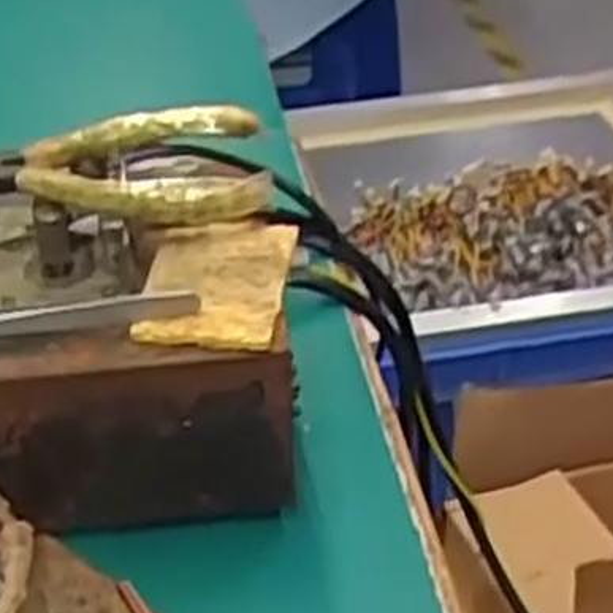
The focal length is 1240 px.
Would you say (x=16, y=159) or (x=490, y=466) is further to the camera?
(x=490, y=466)

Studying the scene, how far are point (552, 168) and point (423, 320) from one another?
28.2cm

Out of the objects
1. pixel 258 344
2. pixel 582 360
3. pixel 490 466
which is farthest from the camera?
pixel 582 360

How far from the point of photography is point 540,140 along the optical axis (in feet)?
4.848

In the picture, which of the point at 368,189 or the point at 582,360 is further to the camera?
the point at 368,189

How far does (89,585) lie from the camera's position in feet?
1.211

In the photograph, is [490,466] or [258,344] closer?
[258,344]

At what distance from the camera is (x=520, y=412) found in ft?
3.261

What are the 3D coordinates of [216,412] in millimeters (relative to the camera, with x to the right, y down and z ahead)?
(-27, 32, 366)

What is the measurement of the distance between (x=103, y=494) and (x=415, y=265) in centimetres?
77.1

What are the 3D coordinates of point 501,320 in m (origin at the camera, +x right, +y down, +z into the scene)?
(0.172, 0.013, 1.119)

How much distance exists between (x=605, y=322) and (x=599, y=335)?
0.043 feet

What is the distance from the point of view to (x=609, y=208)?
118.9cm

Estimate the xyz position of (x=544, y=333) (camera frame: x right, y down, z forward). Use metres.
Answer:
(0.205, 0.024, 1.096)

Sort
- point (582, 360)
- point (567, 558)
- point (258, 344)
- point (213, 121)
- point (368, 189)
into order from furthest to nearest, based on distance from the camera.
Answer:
point (368, 189)
point (582, 360)
point (567, 558)
point (213, 121)
point (258, 344)

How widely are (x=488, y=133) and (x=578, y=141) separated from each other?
0.115 m

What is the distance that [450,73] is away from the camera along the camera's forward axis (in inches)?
82.10

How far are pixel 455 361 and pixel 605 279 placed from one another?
16.9 centimetres

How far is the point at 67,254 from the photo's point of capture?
1.263ft

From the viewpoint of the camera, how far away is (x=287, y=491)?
39.0 cm

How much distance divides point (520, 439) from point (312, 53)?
38.99 inches

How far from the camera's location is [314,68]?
1.886m

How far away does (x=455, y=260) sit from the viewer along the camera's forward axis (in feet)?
3.711
